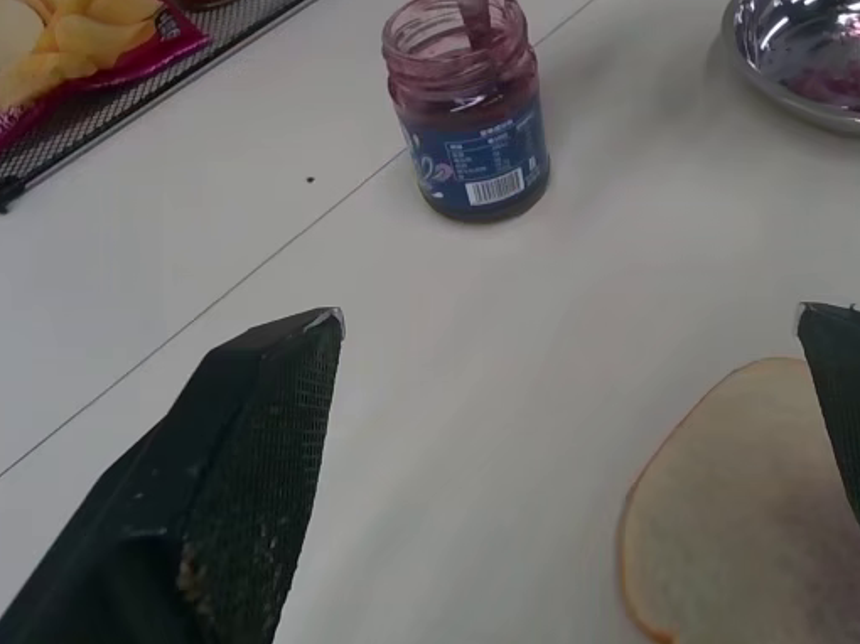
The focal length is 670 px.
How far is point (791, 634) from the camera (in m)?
0.168
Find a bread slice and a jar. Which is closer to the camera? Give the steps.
Bread slice: pixel (751, 574), depth ~ 17.7 cm
Jar: pixel (467, 101), depth ~ 23.8 cm
Compare the depths: 17.7 < 23.8
Closer: bread slice
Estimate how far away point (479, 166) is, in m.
0.258
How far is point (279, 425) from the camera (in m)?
0.075
